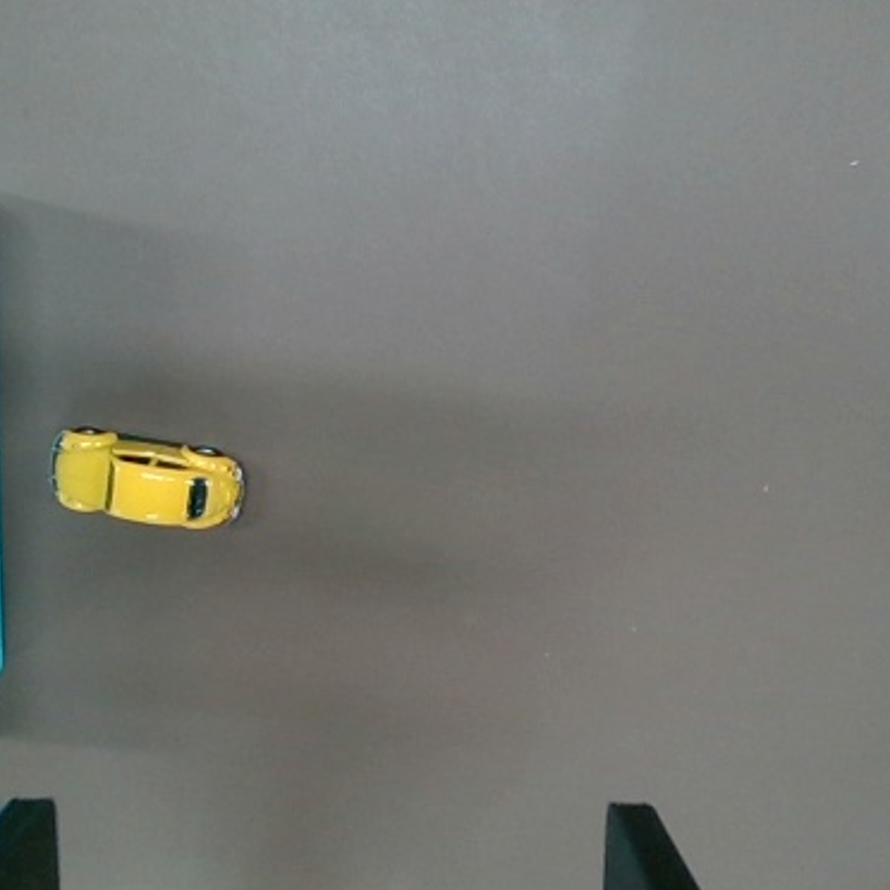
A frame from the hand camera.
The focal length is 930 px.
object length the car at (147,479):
10.9 centimetres
